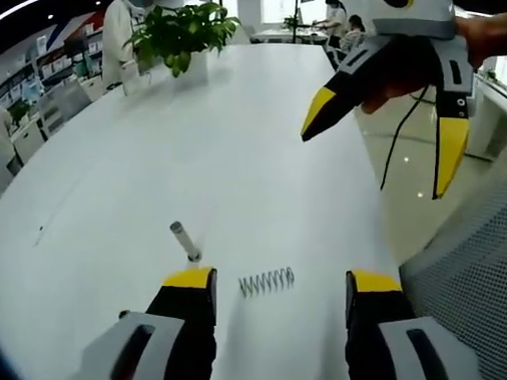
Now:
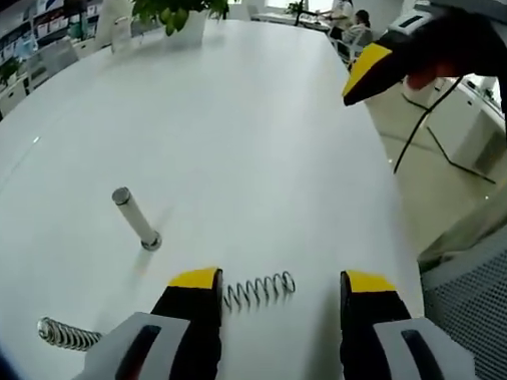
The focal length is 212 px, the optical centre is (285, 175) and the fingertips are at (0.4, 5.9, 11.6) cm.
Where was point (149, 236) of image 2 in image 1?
[193, 251]
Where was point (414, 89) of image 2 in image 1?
[367, 114]
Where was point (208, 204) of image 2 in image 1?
[233, 224]
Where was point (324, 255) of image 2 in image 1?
[325, 255]
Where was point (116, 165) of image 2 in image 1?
[151, 198]
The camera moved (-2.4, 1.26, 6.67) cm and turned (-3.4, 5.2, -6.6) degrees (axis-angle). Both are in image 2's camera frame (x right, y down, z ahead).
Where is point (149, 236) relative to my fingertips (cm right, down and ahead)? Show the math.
In image 1: (193, 251)
Lens distortion: too large to triangulate
Depth ≈ 12.2 cm
Right of the camera ≈ -9.5 cm
Down from the camera ≈ 4.3 cm
From the fingertips = (right, down, depth) - fingertips = (-9.5, 4.3, 12.2) - (0.4, 5.9, 11.6) = (-9.9, -1.6, 0.6) cm
Between the fingers? no
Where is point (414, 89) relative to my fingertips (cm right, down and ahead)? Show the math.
In image 1: (367, 114)
Lens distortion: too large to triangulate
Depth ≈ 14.0 cm
Right of the camera ≈ 10.5 cm
Down from the camera ≈ -7.0 cm
From the fingertips = (right, down, depth) - fingertips = (10.5, -7.0, 14.0) - (0.4, 5.9, 11.6) = (10.1, -12.9, 2.4) cm
Between the fingers? no
